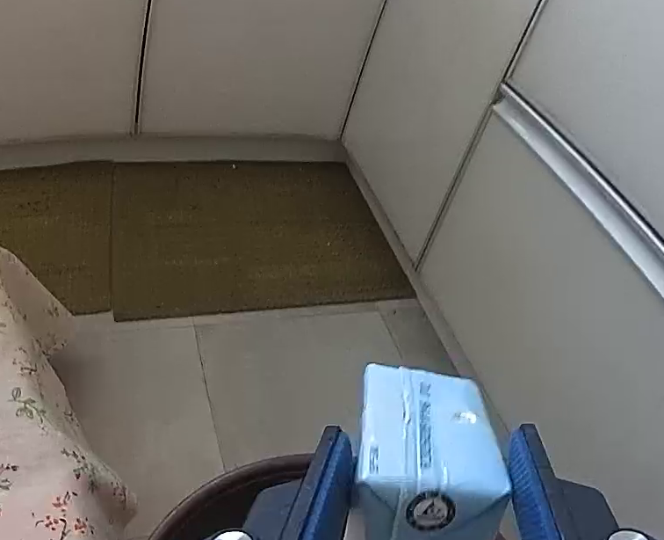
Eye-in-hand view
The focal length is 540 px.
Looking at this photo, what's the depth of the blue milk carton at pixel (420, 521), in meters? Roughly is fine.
0.10
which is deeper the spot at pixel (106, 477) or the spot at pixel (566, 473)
spot at pixel (566, 473)
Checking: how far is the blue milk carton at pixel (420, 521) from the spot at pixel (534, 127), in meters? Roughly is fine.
0.54
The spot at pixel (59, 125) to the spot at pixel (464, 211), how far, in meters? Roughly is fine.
0.71
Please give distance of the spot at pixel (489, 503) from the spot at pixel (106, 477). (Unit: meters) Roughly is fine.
0.35
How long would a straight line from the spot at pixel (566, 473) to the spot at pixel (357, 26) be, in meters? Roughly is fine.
0.79
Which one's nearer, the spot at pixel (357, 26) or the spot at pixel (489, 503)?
spot at pixel (489, 503)
